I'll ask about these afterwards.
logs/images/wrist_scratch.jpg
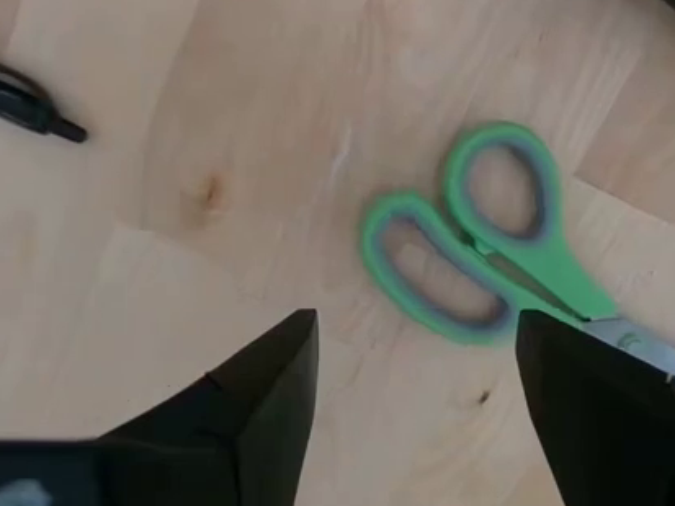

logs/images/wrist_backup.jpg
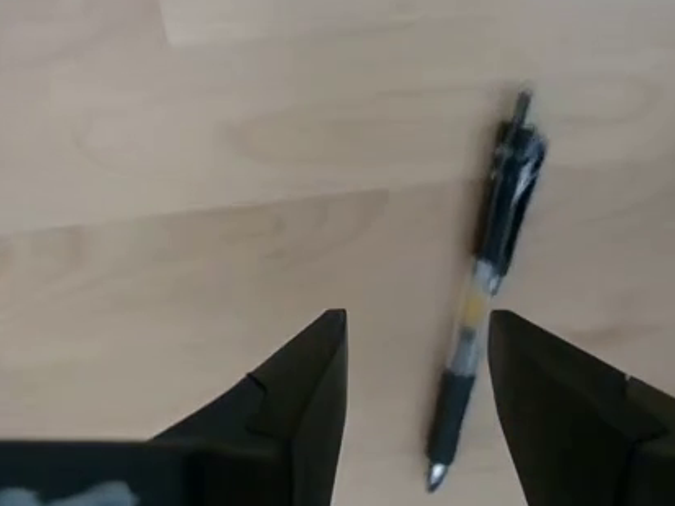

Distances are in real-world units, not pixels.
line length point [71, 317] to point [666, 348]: 20.7 centimetres
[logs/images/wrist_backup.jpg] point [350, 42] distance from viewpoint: 14.6 centimetres
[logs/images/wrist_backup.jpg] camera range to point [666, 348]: 18.7 centimetres
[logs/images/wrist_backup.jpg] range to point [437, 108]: 15.3 centimetres
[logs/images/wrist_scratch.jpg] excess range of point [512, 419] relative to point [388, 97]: 3.8 centimetres
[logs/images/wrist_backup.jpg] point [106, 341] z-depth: 18.1 centimetres
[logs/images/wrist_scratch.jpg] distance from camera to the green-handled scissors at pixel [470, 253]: 18.1 centimetres
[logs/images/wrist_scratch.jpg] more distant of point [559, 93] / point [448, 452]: Point [448, 452]
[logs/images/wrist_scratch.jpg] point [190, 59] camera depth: 16.5 centimetres
